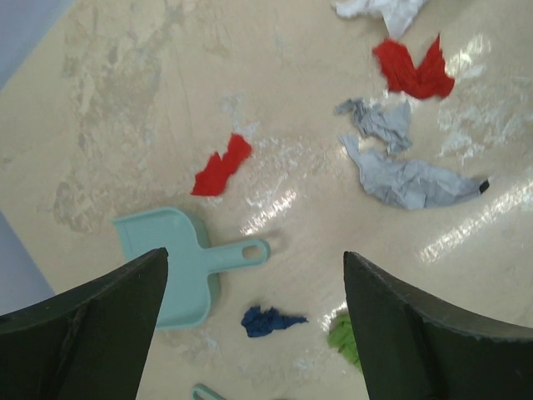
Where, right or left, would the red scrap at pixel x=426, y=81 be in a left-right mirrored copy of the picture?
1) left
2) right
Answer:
1
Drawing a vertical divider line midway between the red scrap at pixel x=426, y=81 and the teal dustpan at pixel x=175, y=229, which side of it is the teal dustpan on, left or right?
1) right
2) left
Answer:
2
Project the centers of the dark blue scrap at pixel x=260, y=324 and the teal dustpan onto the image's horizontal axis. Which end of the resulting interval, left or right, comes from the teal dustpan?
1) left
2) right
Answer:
1
